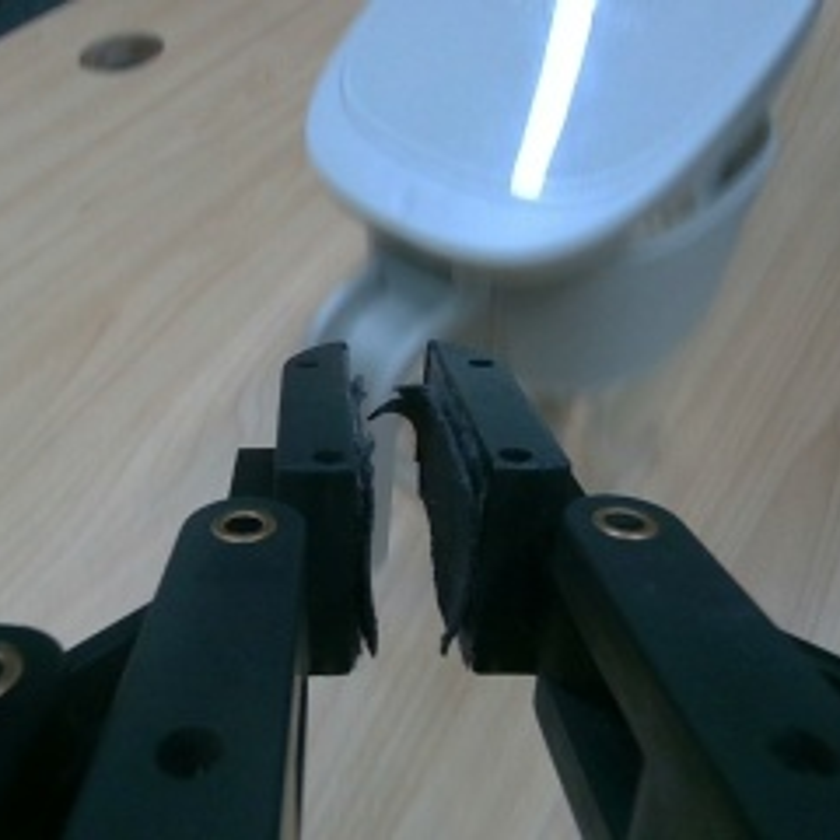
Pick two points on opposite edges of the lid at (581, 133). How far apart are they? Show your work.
Real size ≈ 7.2 cm
Opposite edges: (309, 133), (729, 133)
Size in the image = 729 − 309 = 420 px
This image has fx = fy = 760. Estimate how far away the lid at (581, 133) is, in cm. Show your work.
Depth = focal length × real size ÷ size in the image = 760 × 7.2 ÷ 420 = 13.0 cm
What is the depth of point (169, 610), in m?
0.066
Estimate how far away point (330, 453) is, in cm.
8.7
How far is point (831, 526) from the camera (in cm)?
21.0
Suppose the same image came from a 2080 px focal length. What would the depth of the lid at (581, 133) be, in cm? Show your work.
Depth = focal length × real size ÷ size in the image = 2080 × 7.2 ÷ 420 = 35.7 cm
